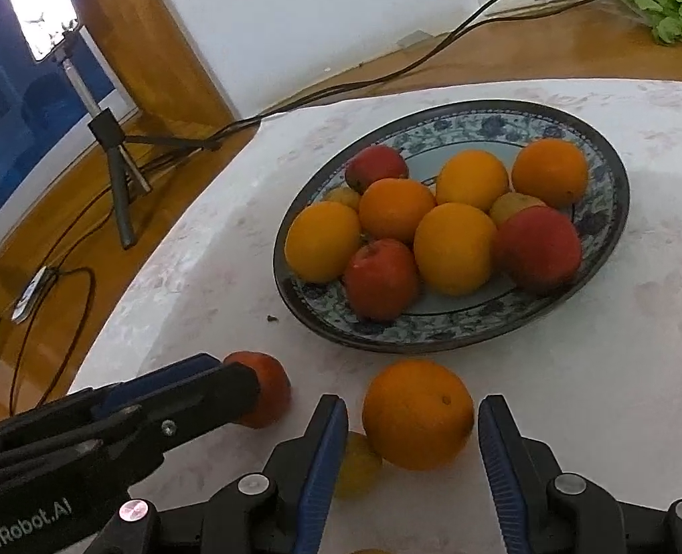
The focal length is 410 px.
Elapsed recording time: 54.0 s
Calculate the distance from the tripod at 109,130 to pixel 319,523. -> 46.3 centimetres
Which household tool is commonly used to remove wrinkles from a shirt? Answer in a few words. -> A clothes iron
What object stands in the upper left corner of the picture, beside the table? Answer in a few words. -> A small black tripod
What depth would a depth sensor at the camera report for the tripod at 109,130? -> 39.3 centimetres
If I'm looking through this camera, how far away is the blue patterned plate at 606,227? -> 13.7 centimetres
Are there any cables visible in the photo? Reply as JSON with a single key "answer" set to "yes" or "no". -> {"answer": "yes"}
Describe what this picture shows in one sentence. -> Black robot grippers reach over a pale tabletop towards an orange fruit, with a patterned plate of mixed fruit behind it and a tripod and cables off to the side.
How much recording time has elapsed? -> The elapsed recording time is 54.0 seconds.
